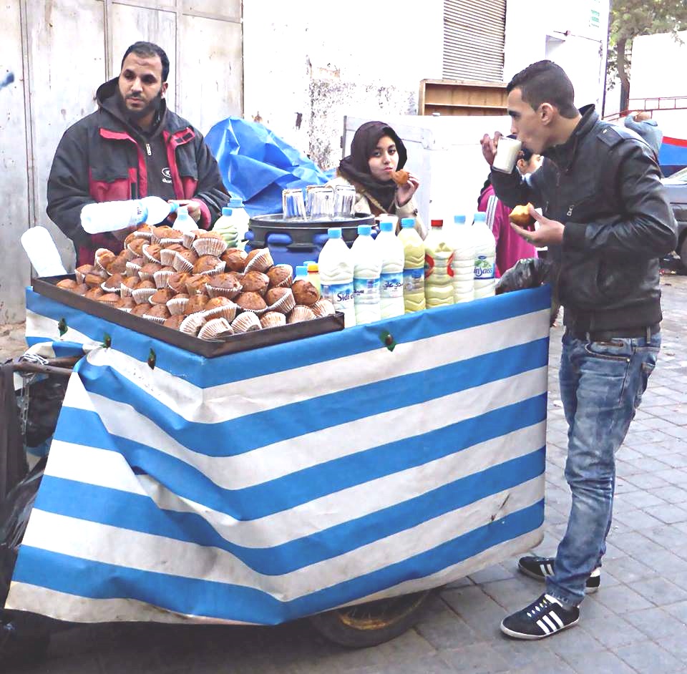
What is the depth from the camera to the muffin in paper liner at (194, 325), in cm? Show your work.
Edge pixels: (202, 311), (187, 334)
Real span parallel to the image plane ~ 7.9 cm
Apparent span = sqrt((202 - 187)**2 + (334 - 311)**2) = 27 px
Focal length ~ 830 px
Distance from the camera = focal length * real span / apparent span = 830 * 7.9 / 27 = 242.9 cm
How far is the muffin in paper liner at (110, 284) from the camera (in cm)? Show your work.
Edge pixels: (101, 285), (121, 285)
Real span parallel to the image plane ~ 7.3 cm
Apparent span = 121 - 101 = 20 px
Distance from the camera = focal length * real span / apparent span = 830 * 7.3 / 20 = 302.9 cm
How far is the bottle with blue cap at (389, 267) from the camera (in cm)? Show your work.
Edge pixels: (387, 216), (394, 317)
Real span parallel to the image plane ~ 34.9 cm
Apparent span = sqrt((394 - 387)**2 + (317 - 216)**2) = 101 px
Distance from the camera = focal length * real span / apparent span = 830 * 34.9 / 101 = 286.8 cm
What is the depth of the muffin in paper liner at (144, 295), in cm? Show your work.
Edge pixels: (132, 296), (157, 290)
Real span parallel to the image plane ~ 8.6 cm
Apparent span = sqrt((157 - 132)**2 + (296 - 290)**2) = 26 px
Distance from the camera = focal length * real span / apparent span = 830 * 8.6 / 26 = 274.5 cm
